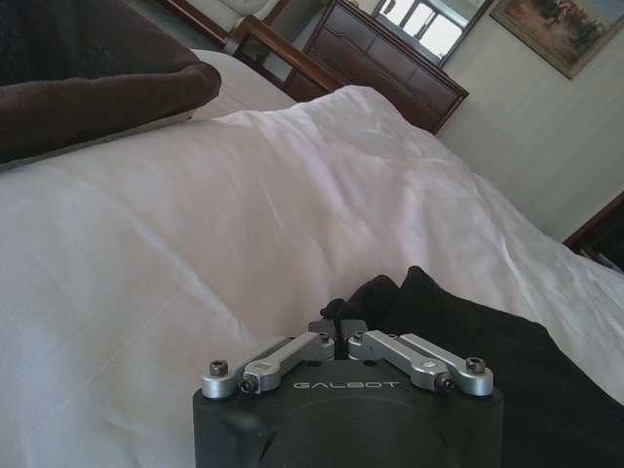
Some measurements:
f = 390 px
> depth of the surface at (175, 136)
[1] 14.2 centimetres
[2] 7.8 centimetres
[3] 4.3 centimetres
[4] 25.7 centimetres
4
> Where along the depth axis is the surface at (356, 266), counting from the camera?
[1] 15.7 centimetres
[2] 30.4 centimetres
2
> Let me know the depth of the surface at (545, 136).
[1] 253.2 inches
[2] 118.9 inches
2
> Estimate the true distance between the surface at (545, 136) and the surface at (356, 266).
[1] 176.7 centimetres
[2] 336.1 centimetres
2
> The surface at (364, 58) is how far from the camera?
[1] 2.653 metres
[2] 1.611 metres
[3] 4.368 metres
1
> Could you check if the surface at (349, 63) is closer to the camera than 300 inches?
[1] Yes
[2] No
1
